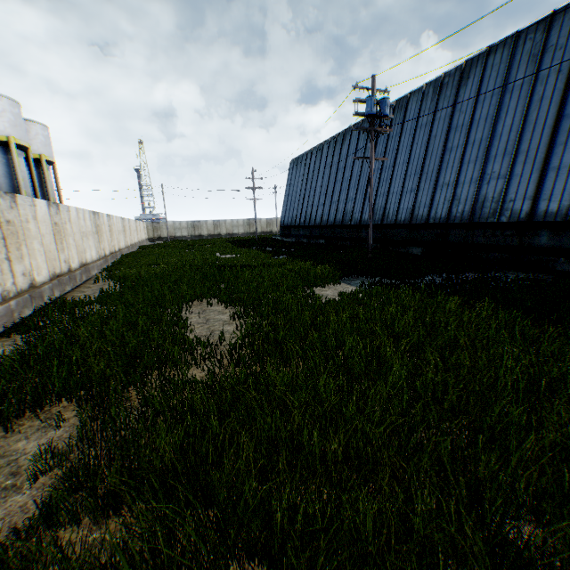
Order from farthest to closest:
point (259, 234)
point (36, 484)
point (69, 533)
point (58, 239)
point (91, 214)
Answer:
point (259, 234) > point (91, 214) > point (58, 239) > point (36, 484) > point (69, 533)

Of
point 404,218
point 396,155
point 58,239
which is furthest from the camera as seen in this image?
point 396,155

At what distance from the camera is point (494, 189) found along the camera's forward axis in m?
14.8

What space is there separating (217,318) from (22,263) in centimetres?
631

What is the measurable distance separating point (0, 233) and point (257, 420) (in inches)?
361

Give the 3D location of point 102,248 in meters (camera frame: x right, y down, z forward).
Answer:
(-11.90, -2.36, 18.62)

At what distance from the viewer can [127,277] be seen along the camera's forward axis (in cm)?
1340

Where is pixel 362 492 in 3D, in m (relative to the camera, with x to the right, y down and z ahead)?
(0.65, 1.72, 2.37)

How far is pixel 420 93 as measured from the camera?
66.2 feet

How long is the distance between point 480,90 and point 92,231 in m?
23.6

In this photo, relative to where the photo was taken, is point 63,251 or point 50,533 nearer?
point 50,533

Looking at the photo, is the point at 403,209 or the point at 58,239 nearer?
the point at 58,239

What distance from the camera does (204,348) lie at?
552 centimetres

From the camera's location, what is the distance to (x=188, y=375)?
5086 millimetres

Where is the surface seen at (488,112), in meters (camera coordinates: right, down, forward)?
(11.07, -9.38, 15.51)

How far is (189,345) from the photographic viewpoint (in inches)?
243

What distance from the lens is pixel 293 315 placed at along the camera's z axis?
700 cm

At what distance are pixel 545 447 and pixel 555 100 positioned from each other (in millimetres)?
16883

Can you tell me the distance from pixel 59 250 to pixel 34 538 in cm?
1200

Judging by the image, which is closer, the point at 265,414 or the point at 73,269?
the point at 265,414

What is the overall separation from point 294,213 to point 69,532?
3844 centimetres

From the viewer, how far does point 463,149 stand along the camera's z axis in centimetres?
1655

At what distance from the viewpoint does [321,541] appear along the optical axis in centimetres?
199
